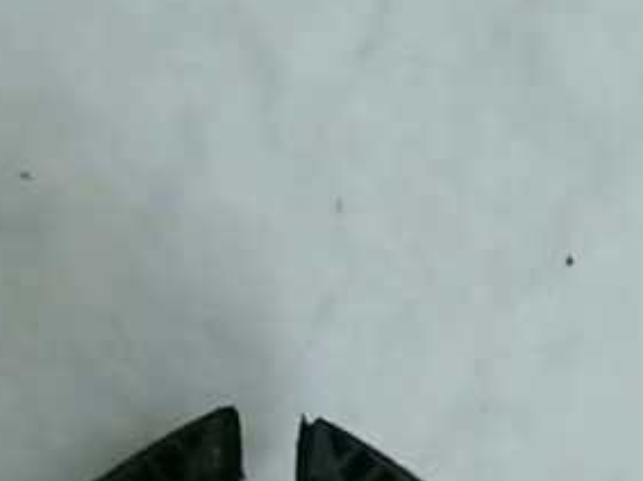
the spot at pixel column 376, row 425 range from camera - 14 cm
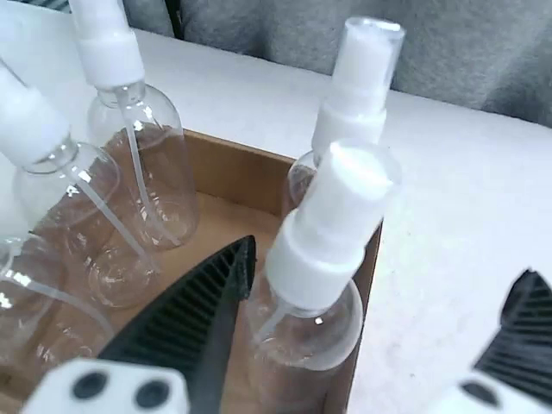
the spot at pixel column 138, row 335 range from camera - 9 cm
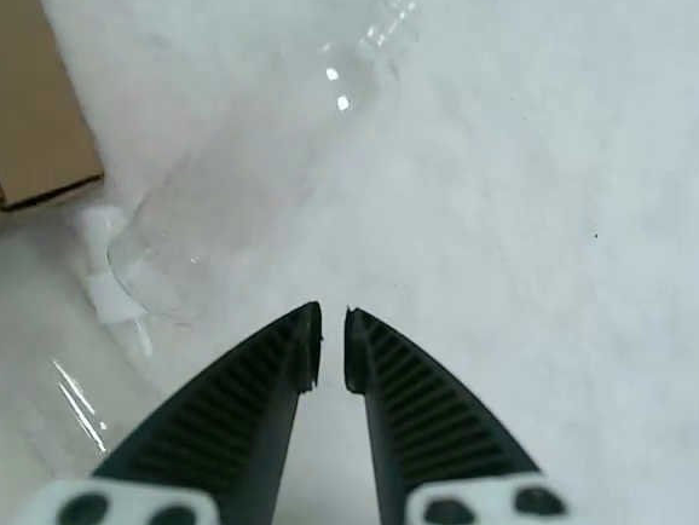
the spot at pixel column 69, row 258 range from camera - 20 cm
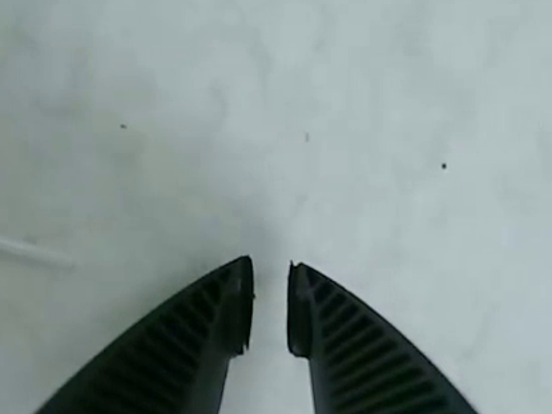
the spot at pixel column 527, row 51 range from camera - 14 cm
